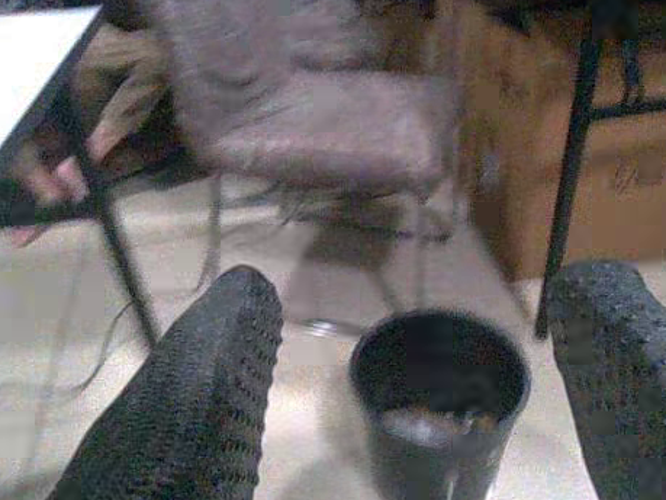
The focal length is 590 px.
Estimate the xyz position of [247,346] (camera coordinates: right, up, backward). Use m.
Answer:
(-0.012, -0.014, -0.084)

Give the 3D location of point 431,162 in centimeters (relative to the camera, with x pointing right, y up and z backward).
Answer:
(15.4, 13.6, -91.1)

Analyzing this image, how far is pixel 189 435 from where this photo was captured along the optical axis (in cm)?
6.4

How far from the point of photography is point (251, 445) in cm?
8.7

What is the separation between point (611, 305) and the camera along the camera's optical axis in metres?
0.078

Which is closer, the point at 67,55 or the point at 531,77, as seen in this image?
the point at 67,55

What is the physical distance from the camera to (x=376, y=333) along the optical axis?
2.849ft

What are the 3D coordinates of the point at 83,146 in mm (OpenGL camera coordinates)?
(-296, 123, -712)

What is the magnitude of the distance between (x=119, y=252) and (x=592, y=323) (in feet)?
2.588

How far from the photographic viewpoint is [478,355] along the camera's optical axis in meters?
0.879

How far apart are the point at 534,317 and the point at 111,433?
118.9 centimetres

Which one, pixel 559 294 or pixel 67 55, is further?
pixel 67 55

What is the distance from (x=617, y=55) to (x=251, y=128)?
600 millimetres

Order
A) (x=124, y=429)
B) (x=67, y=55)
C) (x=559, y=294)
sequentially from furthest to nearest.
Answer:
(x=67, y=55) > (x=559, y=294) > (x=124, y=429)

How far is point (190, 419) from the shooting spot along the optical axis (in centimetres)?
6.5

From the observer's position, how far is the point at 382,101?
41.88 inches

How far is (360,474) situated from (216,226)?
51.9 centimetres

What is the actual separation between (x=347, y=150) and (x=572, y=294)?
34.00 inches

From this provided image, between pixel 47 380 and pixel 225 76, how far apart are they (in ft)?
2.127

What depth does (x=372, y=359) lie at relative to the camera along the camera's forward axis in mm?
886

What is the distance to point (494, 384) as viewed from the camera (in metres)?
0.872

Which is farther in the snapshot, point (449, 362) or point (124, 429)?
point (449, 362)

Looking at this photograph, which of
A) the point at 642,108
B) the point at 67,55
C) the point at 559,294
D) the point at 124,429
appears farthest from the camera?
the point at 642,108
